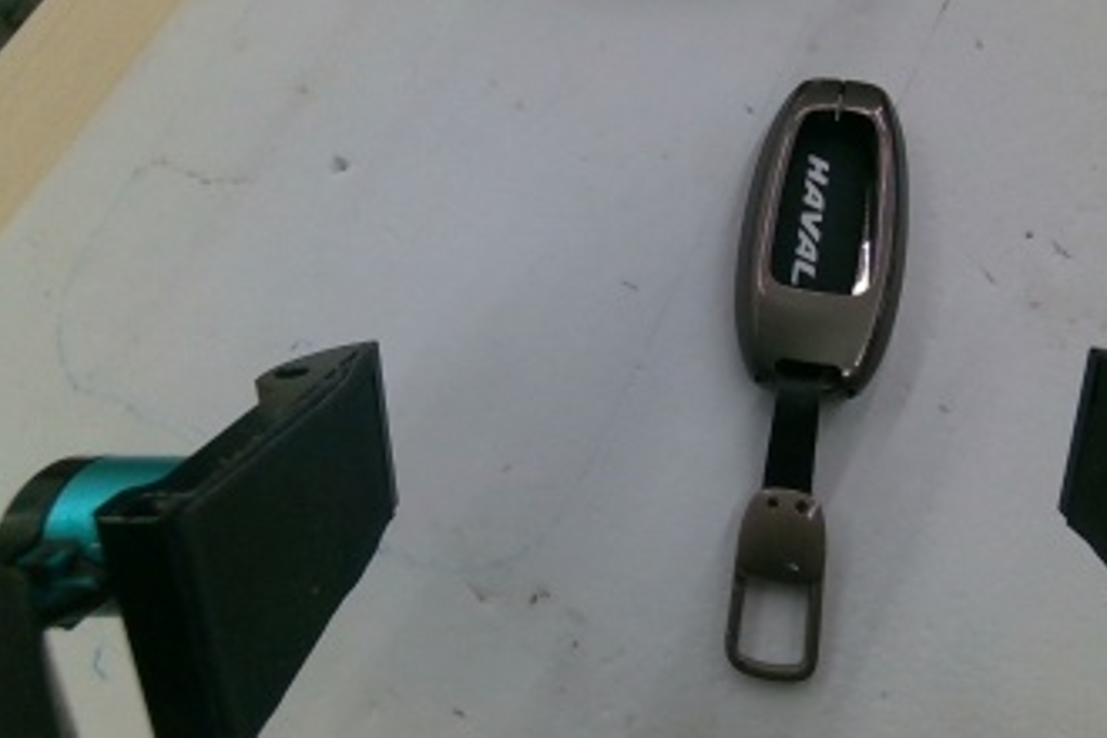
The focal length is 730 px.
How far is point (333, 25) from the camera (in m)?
0.241
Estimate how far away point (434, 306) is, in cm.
20.4
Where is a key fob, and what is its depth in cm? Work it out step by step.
Position in the image: (823, 226)
Opposite edges: (747, 222), (900, 245)
Span in the image = sqrt((900 - 747)^2 + (245 - 222)^2) = 155 px
Physical span ≈ 3.8 cm
Distance = focal length * physical span / span in the image = 730 * 3.8 / 155 = 17.9 cm
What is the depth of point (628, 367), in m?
0.192
